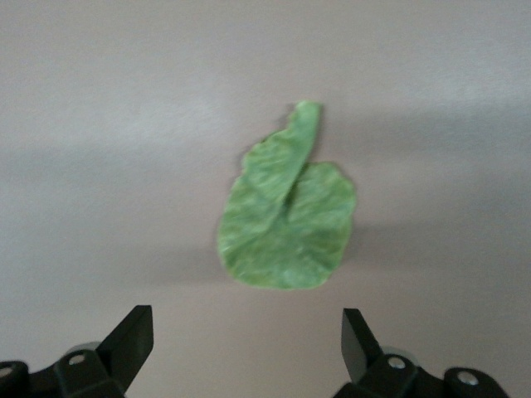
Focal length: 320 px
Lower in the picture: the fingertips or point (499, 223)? the fingertips
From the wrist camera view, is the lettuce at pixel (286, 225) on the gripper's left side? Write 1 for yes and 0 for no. 0
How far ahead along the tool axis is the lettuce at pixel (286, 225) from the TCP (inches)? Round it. 4
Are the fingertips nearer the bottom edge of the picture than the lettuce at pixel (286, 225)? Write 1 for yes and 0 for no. 1
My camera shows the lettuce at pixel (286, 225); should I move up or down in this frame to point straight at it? up
